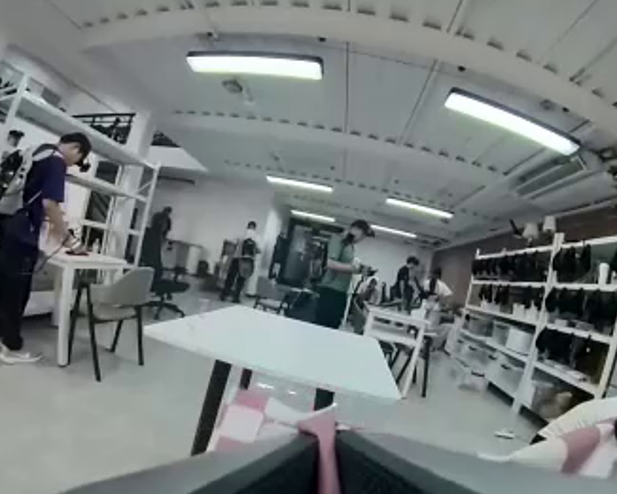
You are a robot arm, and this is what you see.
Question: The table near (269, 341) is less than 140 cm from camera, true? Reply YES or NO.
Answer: YES.

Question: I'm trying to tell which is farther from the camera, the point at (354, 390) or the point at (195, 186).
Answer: The point at (195, 186).

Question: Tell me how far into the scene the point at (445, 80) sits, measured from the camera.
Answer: 229 cm.

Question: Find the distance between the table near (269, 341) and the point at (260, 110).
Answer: 365 cm.

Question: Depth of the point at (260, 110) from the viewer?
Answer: 375 cm.

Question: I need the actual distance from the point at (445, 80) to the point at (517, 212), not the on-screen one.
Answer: 345 cm.

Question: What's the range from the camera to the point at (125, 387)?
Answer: 162 cm.

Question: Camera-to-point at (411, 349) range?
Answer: 270 cm.

